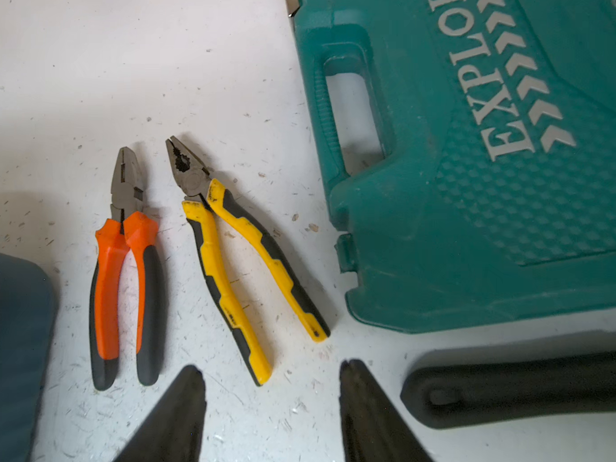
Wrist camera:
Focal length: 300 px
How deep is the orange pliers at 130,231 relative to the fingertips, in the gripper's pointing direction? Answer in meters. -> 0.126 m
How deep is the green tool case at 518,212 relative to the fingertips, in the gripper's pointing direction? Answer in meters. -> 0.060 m
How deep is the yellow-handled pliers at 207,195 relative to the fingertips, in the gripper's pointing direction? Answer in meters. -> 0.135 m
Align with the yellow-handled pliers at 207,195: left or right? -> Left
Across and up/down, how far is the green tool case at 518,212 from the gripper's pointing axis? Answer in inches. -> Right: 4.3 in / up: 1.1 in
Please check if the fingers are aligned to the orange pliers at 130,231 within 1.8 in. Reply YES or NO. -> NO
